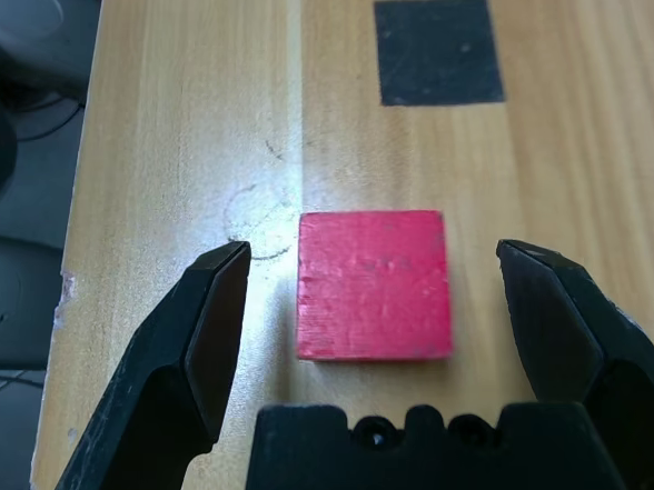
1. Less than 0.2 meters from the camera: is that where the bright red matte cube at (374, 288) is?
Yes.
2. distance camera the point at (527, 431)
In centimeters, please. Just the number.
5.9
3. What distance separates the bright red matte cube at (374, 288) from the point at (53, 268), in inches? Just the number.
12.5
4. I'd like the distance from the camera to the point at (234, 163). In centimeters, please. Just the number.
17.4
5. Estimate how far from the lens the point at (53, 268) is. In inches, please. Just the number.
13.3
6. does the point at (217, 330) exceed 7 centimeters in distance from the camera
Yes.
